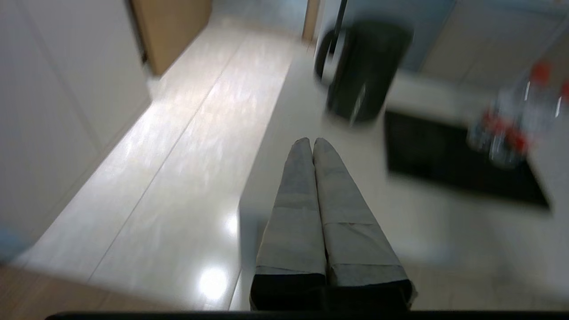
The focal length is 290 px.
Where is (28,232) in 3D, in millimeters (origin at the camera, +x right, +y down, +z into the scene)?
(-1150, 307, 1300)

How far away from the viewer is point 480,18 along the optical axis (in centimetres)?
162.7

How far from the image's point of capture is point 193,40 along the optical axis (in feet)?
8.416

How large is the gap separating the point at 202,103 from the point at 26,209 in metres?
1.146

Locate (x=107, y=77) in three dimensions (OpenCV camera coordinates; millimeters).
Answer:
(-943, -474, 1546)

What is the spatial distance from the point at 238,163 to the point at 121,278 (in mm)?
832

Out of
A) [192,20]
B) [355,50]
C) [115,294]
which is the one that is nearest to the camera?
[355,50]

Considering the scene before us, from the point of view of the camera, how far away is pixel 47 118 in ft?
4.119

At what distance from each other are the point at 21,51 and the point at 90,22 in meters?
0.372

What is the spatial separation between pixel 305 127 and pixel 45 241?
1.437m

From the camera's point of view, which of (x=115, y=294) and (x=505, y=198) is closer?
(x=505, y=198)

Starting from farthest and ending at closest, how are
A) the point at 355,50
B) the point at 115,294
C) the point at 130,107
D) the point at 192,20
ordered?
the point at 192,20
the point at 130,107
the point at 115,294
the point at 355,50

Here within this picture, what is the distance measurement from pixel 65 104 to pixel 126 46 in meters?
0.508

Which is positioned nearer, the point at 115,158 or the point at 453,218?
the point at 453,218

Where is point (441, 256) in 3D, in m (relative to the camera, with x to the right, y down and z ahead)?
(0.305, 0.177, 0.549)

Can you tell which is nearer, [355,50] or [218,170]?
[355,50]

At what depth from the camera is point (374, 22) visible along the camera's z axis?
0.591 m

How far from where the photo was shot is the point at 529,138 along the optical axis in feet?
2.025

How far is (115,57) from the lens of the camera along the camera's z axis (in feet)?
5.152

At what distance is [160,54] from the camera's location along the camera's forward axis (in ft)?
7.102

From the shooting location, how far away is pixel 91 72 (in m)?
1.427

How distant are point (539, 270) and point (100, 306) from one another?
1.471 metres

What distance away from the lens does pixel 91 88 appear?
4.779ft
